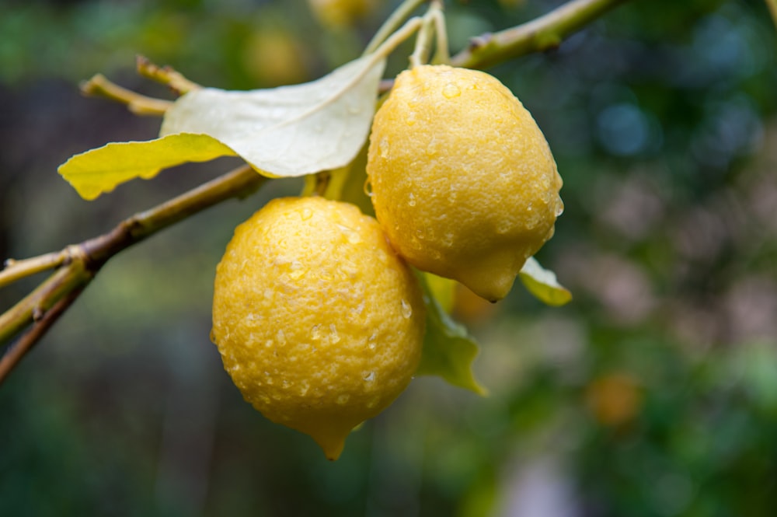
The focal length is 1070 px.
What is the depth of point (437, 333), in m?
0.37
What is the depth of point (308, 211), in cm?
33.2
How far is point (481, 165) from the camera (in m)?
0.31
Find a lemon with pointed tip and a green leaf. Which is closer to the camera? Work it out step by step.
Lemon with pointed tip: at (316, 316), depth ≈ 31.4 cm
Green leaf: at (287, 119), depth ≈ 36.7 cm
Depths: 31.4 < 36.7
Answer: lemon with pointed tip
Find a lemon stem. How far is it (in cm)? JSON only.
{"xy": [423, 40], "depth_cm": 37.1}
